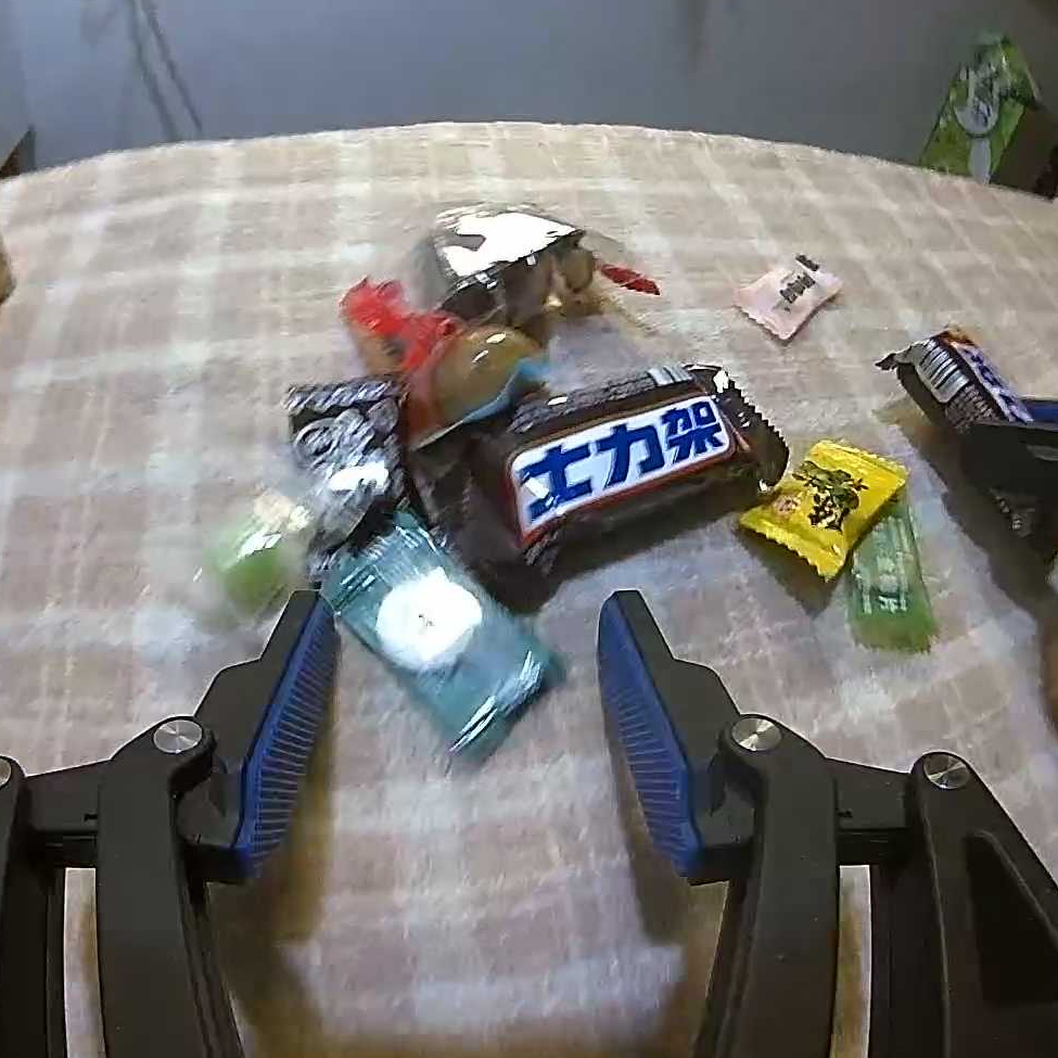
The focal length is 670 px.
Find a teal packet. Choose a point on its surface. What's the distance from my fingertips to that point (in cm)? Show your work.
Where the fingertips would meet: at (470, 605), depth ≈ 13.1 cm
Teal packet: at (464, 657), depth ≈ 11.9 cm
Forward = object depth - fingertip depth = 11.9 - 13.1 = -1.2 cm
Right of the fingertips ≈ -0.1 cm
Down from the fingertips ≈ 0.7 cm
Distance = √(forward² + right² + down²) = √((-1.2)² + (-0.1)² + 0.7²) = 1.4 cm
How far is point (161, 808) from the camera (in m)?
0.062
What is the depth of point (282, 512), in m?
0.138
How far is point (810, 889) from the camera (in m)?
0.049
